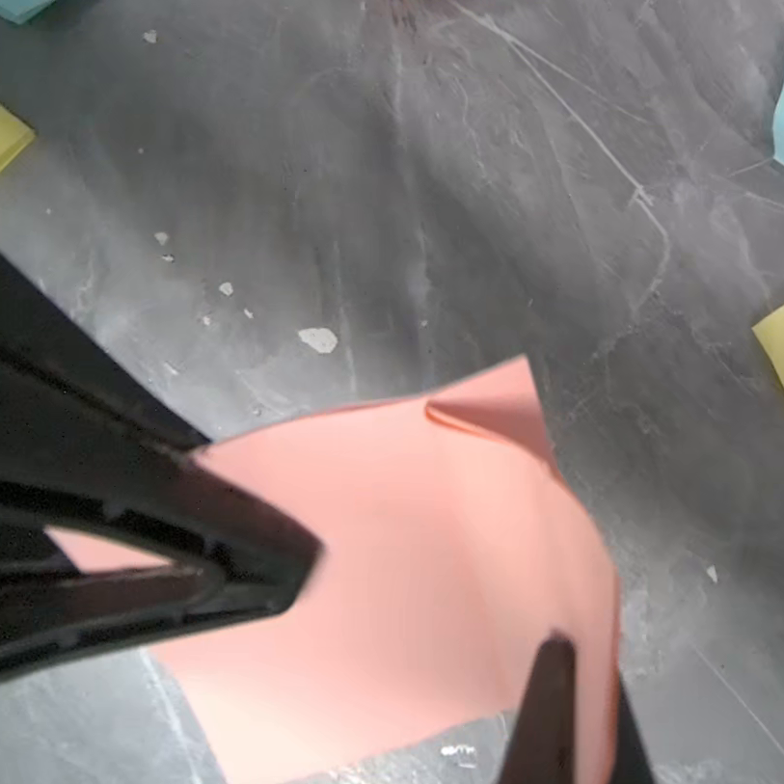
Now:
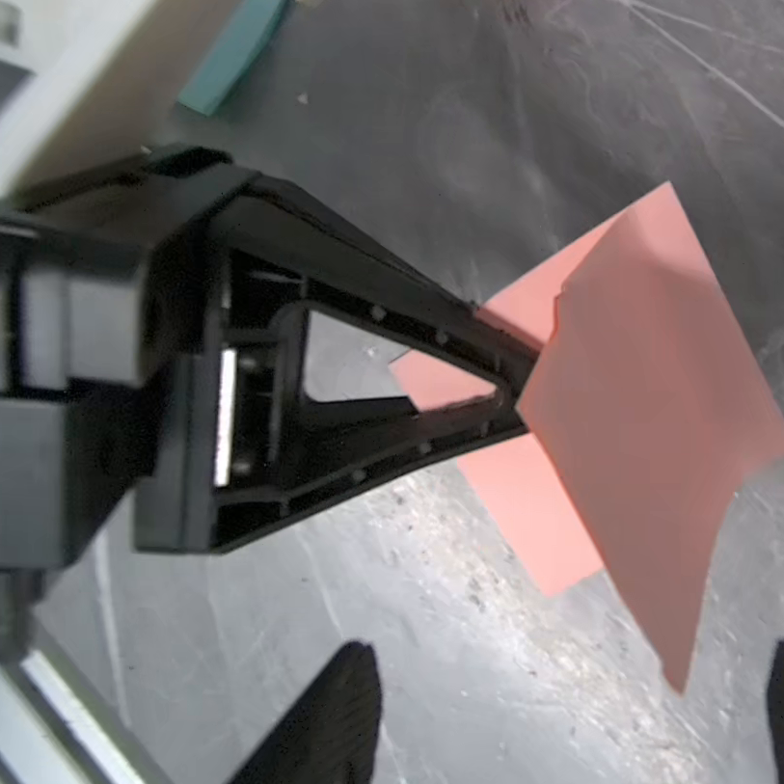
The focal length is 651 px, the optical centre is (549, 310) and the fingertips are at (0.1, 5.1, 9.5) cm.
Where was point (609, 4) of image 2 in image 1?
[492, 35]
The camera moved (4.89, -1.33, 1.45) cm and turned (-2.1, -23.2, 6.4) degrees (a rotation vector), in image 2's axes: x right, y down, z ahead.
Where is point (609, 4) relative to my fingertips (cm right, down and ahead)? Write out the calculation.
Same point in image 1: (492, 35)
Lens distortion: small
Corrected for the turn = (492, 35) rotated by (2.1, 23.2, -6.4) degrees = (729, -12)
Parallax in x = 729 − 609 = 120 px
Pixels from centre = 729 − 549 = 180 px
Depth = (focal length × move right − pixels from centre × move ahead) / parallax = (651 × 4.89 − 180 × 1.45) / 120 = (3183.39 − 261) / 120 = 2922.39 / 120 = 24.4 cm
Right of the camera ≈ 2.2 cm
Down from the camera ≈ -10.7 cm
From the fingertips = (right, down, depth) − fingertips = (2.2, -10.7, 24.4) − (0.1, 5.1, 9.5) = (2.1, -15.8, 14.9) cm
Would the fingertips close on that exact spot? no
